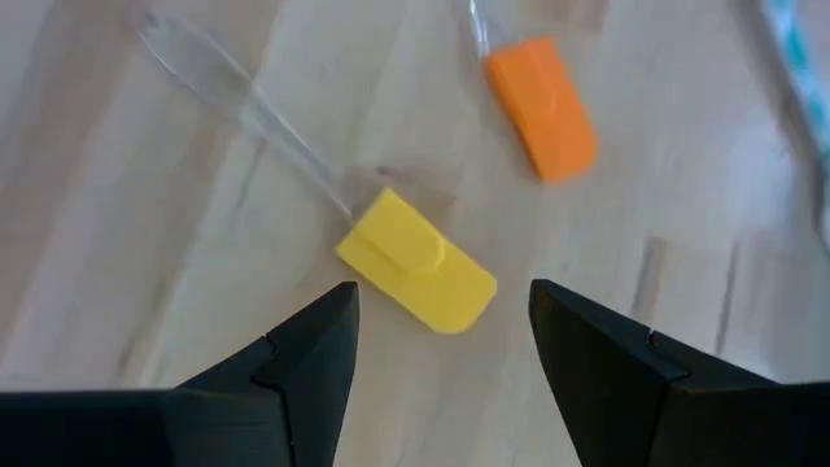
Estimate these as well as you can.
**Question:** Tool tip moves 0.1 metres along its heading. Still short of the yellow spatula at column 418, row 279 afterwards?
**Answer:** No.

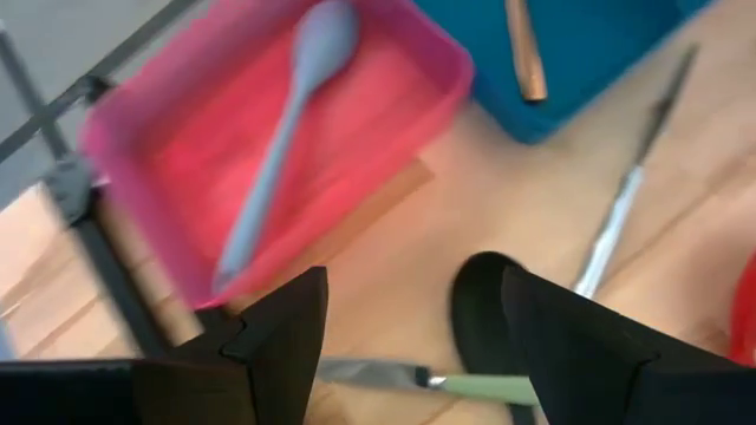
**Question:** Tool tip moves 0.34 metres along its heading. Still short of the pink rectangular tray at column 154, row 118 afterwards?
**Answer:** No.

